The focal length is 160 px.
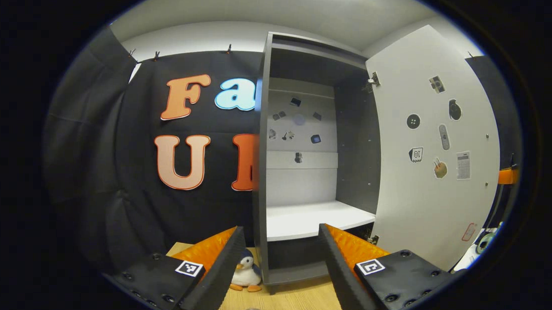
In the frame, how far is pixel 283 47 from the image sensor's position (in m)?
0.381

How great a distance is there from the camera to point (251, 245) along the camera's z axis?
0.741m

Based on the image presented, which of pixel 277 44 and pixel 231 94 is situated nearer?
pixel 277 44

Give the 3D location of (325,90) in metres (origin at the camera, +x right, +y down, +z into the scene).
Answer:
(0.240, -0.357, 0.699)

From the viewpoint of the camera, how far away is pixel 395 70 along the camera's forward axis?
0.306 m

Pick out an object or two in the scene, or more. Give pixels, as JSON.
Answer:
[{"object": "cabinet door", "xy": [410, 213]}, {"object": "square black-and-white code tag", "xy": [188, 267]}, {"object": "red-outlined sticker", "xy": [469, 231]}]

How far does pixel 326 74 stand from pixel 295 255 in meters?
0.832

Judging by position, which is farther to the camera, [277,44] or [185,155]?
[185,155]

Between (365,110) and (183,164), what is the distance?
845mm

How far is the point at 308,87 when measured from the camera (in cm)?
68.7

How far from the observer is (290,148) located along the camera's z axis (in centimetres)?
64.6

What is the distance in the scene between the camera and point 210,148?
0.730m

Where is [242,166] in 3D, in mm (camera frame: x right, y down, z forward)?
(-159, 60, 739)

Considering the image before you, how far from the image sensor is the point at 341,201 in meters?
0.611

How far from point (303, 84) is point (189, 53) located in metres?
0.842

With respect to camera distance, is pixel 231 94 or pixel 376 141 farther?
pixel 231 94

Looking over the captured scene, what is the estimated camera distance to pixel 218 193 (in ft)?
2.373

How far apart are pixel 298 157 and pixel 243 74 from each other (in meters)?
0.653
